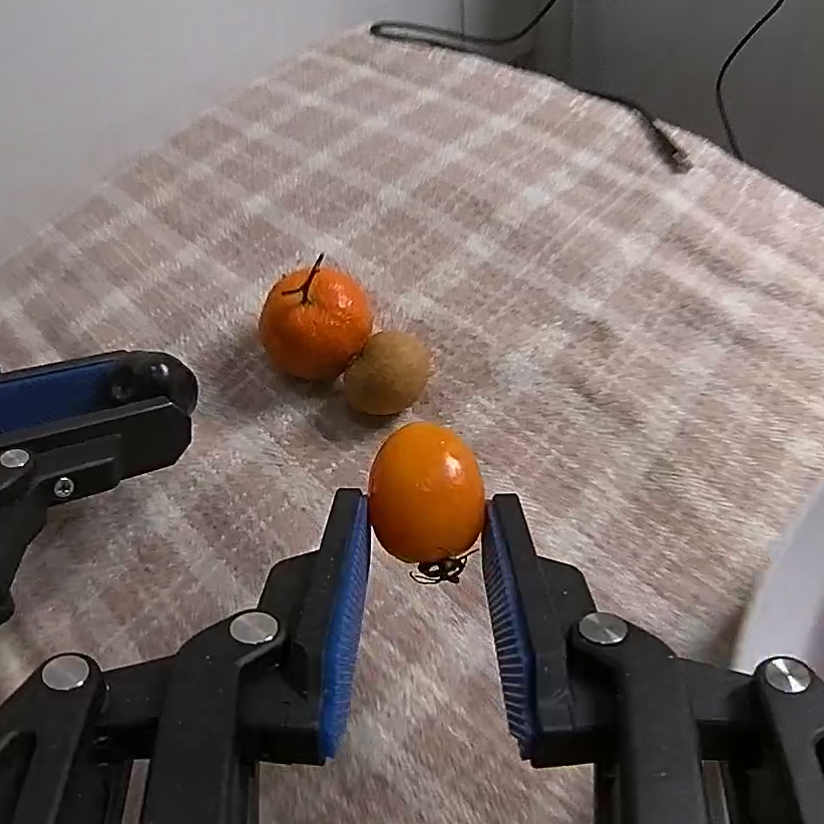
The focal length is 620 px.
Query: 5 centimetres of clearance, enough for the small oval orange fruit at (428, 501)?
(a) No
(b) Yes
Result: b
